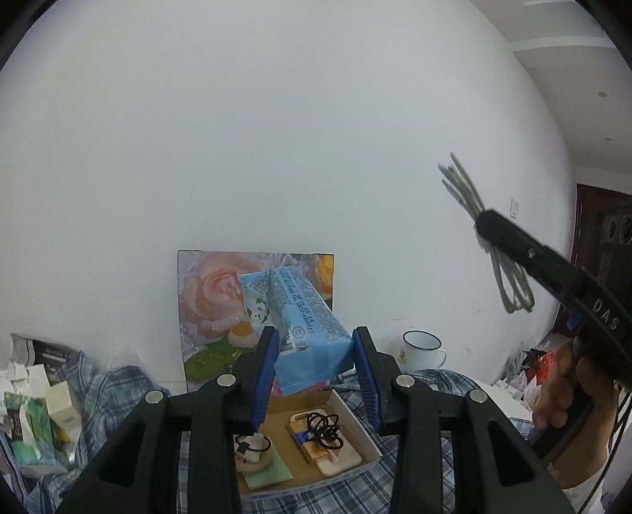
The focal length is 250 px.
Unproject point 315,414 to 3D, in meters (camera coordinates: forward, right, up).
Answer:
(0.346, 0.000, -0.254)

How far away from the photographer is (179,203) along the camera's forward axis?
0.379 m

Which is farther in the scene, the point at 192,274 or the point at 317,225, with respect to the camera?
the point at 317,225

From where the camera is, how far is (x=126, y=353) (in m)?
0.364

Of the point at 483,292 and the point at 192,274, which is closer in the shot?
the point at 192,274

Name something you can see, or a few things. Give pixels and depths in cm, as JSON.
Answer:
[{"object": "white wall", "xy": [275, 137], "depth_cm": 42.7}]

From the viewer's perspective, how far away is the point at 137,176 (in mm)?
336

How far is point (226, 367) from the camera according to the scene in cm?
40.4

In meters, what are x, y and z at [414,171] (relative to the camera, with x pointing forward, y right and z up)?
(0.571, 0.248, 0.217)

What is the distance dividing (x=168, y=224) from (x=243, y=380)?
393mm

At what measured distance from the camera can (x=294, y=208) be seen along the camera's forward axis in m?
0.466

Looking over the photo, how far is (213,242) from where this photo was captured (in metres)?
0.416

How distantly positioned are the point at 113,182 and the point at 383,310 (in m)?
0.662

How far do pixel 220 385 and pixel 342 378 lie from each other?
492 mm

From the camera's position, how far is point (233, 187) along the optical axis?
1.359ft

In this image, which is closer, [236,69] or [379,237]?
[236,69]

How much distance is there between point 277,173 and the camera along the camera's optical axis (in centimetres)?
44.1

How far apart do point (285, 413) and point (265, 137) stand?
510mm
